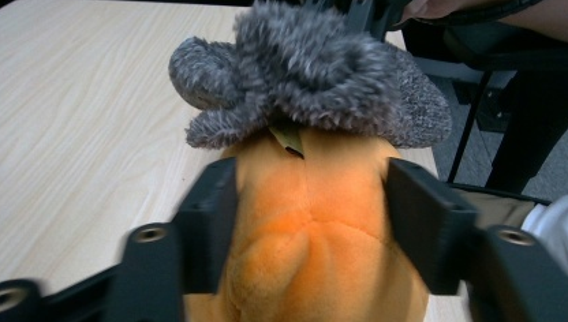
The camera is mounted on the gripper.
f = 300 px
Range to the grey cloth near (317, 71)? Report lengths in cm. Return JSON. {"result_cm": 9.8}
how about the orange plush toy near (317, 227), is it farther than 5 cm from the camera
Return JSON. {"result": true}
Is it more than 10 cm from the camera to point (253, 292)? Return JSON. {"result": false}
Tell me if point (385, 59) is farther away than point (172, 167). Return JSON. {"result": false}
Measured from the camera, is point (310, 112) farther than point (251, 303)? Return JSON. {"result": true}
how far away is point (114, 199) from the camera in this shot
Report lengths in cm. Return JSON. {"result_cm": 22.8}
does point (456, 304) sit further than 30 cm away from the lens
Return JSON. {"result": false}
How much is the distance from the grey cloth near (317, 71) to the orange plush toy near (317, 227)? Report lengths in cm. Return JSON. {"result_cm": 5.1}
